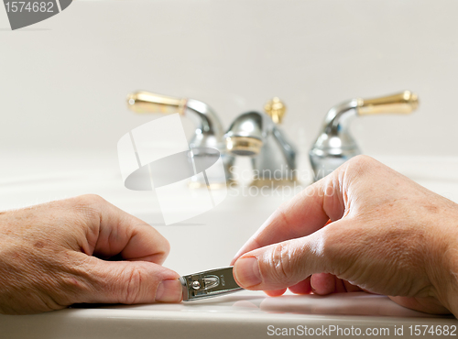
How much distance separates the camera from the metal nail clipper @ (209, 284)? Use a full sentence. In camera coordinates, the metal nail clipper @ (209, 284) has a depth of 15.0 inches.
